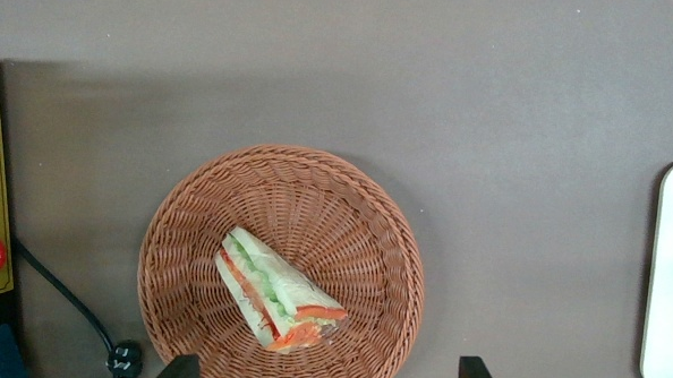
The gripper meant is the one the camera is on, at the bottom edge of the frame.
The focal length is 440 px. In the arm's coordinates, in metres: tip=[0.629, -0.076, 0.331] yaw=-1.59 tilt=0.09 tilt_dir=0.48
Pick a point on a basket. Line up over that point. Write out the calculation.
Basket: at (352, 229)
Where the gripper would land: (364, 244)
Gap right in the image ~ -0.012 m
Gap up in the image ~ 0.017 m
Image right, in the arm's axes = (cos(yaw), sin(yaw)) = (cos(-1.59), sin(-1.59)) = (-0.019, -1.000)
Image up, in the arm's axes = (-sin(yaw), cos(yaw)) = (1.000, -0.019)
Move = gap right * image right + gap up * image up = -0.012 * (-0.019, -1.000) + 0.017 * (1.000, -0.019) = (0.017, 0.012) m
New position = tip + move = (0.629, -0.076) + (0.017, 0.012) = (0.646, -0.064) m
Distance to move = sqrt(0.017**2 + 0.012**2) = 0.021 m
Lined up before moving (within 0.02 m)? 0.021 >= 0.02, so no
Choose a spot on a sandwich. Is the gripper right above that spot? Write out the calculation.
Sandwich: at (275, 305)
Where the gripper would land: (364, 244)
Gap right in the image ~ -0.073 m
Gap up in the image ~ -0.038 m
Image right, in the arm's axes = (cos(yaw), sin(yaw)) = (cos(-1.59), sin(-1.59)) = (-0.019, -1.000)
Image up, in the arm's axes = (-sin(yaw), cos(yaw)) = (1.000, -0.019)
Move = gap right * image right + gap up * image up = -0.073 * (-0.019, -1.000) + (-0.038) * (1.000, -0.019) = (-0.037, 0.074) m
New position = tip + move = (0.629, -0.076) + (-0.037, 0.074) = (0.592, -0.002) m
Distance to move = sqrt((-0.037)**2 + 0.074**2) = 0.083 m
Lined up (within 0.02 m)? 0.083 >= 0.02, so no
